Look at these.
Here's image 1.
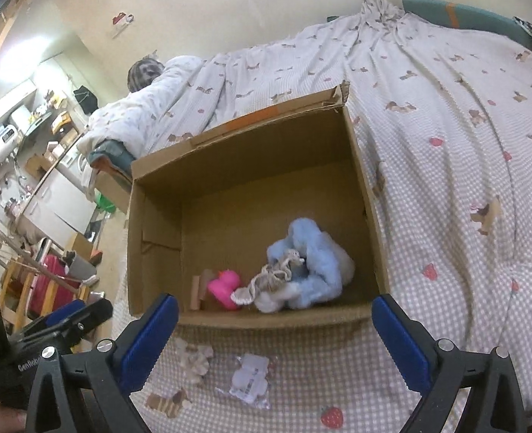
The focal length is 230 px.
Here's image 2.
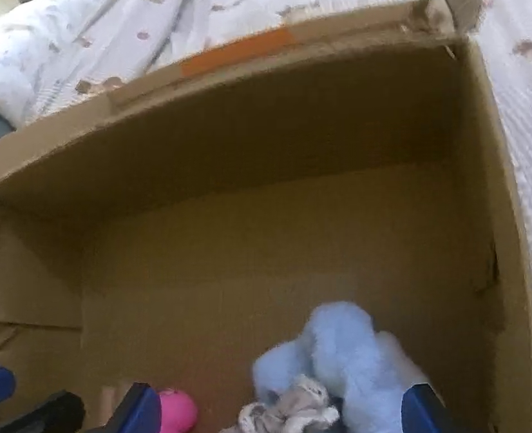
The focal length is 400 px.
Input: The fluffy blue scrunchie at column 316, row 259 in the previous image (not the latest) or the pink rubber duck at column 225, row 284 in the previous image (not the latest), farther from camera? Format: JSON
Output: {"result": "pink rubber duck"}
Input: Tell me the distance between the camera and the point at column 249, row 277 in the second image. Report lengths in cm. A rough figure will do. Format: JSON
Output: {"result_cm": 23}
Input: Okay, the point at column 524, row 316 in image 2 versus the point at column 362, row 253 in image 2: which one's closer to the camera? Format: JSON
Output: {"result": "point at column 524, row 316 in image 2"}
